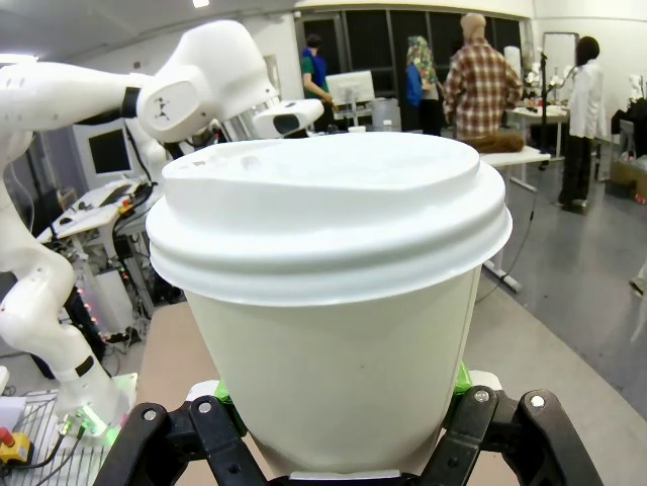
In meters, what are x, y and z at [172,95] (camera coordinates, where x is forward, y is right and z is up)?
(0.398, -0.186, 0.191)

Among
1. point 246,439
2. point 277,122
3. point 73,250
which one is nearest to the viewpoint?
point 277,122

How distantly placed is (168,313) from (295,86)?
5527 millimetres

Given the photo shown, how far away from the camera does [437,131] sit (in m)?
3.879

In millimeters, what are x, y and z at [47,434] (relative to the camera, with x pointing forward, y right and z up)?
(653, -703, -466)

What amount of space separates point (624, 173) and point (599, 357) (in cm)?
306.9

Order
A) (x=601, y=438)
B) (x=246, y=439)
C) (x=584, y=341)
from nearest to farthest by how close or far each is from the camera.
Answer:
(x=246, y=439), (x=601, y=438), (x=584, y=341)

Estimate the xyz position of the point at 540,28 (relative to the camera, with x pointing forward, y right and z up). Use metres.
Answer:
(5.010, 3.967, 4.070)

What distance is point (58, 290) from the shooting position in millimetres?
596

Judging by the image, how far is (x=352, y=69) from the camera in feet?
18.520

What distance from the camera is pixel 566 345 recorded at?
1.601 m

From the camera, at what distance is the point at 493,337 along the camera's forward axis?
1.766 m

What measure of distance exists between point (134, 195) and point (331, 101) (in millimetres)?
2609

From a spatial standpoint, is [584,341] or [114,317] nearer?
[584,341]

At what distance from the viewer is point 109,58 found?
4643 mm

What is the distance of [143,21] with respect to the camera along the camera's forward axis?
3.939m

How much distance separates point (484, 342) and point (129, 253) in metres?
2.082

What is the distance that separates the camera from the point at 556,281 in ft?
7.041

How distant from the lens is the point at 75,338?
2.088 ft

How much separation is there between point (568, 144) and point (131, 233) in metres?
3.800

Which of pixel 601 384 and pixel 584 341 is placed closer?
pixel 601 384

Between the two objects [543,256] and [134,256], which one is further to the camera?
[543,256]

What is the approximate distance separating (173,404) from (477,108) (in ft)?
7.518
